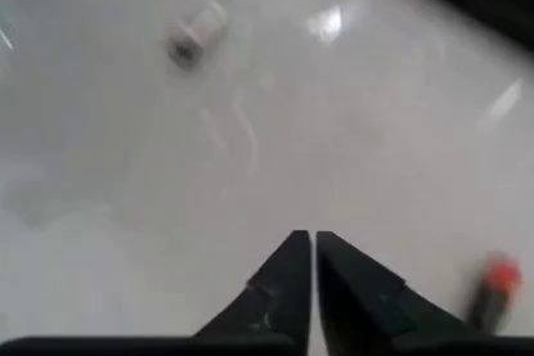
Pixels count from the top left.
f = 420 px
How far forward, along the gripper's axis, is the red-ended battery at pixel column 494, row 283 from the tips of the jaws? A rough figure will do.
6 cm.
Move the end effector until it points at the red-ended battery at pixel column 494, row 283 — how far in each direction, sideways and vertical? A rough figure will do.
9 cm right; 6 cm down.
